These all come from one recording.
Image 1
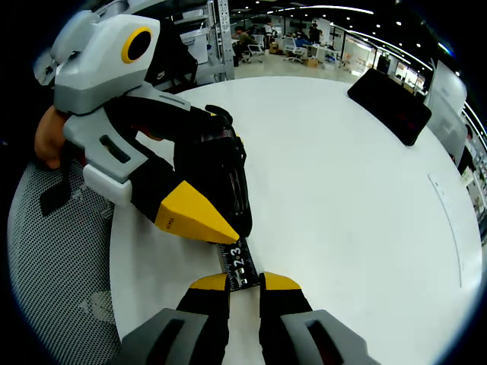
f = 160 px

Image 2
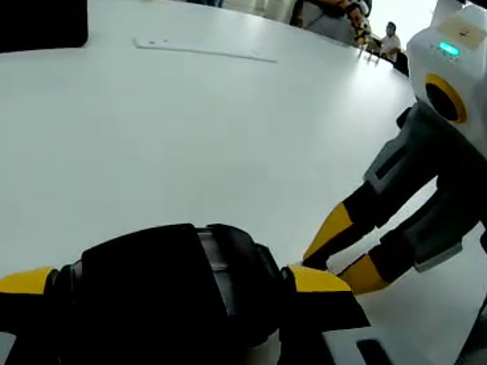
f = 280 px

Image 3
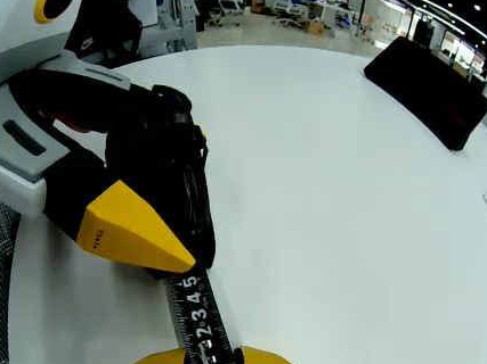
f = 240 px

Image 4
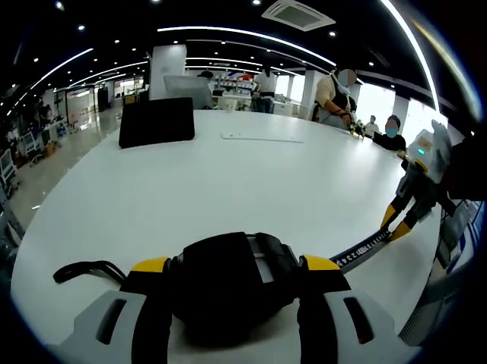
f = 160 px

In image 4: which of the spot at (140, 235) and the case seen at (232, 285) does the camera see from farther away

the spot at (140, 235)

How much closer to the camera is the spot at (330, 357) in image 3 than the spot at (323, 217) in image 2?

140 millimeters

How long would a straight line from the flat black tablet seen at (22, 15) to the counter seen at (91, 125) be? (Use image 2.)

~270 millimeters

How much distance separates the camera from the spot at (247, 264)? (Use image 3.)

~148 millimeters

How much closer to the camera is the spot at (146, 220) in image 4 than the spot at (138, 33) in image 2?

280 millimeters

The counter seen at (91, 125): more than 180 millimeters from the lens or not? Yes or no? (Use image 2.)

yes

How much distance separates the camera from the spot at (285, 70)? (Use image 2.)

~547 millimeters

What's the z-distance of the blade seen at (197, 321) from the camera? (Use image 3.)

~100 millimeters

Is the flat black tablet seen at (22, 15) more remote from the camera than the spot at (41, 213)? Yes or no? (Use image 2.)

yes

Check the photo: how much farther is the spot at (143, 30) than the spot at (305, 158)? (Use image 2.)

~183 millimeters

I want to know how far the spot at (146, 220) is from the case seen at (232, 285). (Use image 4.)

~173 millimeters

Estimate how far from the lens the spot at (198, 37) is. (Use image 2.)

~548 millimeters

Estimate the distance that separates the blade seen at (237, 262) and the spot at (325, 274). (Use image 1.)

~83 millimeters

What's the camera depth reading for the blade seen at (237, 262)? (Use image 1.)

~111 millimeters

